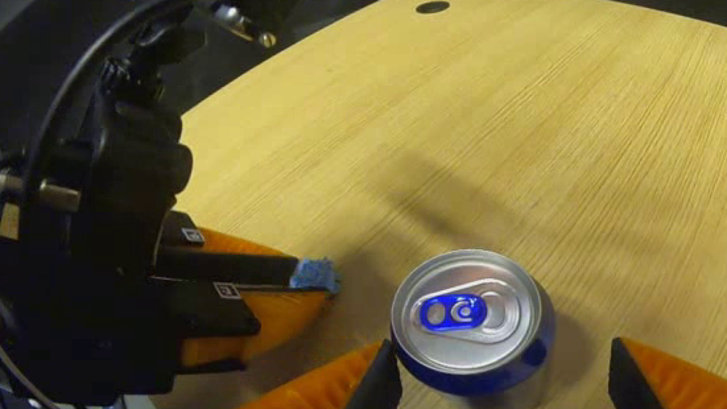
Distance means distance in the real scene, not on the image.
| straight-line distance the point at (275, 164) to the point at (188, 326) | 27.5 cm |
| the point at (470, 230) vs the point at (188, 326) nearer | The point at (188, 326) |
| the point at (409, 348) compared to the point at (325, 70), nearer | The point at (409, 348) |
